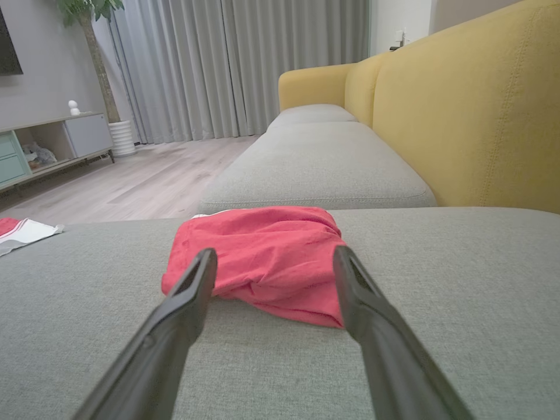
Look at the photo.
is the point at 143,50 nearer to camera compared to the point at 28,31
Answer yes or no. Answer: no
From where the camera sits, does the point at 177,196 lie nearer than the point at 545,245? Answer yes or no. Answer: no
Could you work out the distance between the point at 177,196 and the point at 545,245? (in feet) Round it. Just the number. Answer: 6
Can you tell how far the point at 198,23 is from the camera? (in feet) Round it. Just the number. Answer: 11
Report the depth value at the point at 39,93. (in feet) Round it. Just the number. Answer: 8
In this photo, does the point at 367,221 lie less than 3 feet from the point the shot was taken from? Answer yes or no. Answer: yes
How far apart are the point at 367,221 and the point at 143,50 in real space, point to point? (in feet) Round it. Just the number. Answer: 13
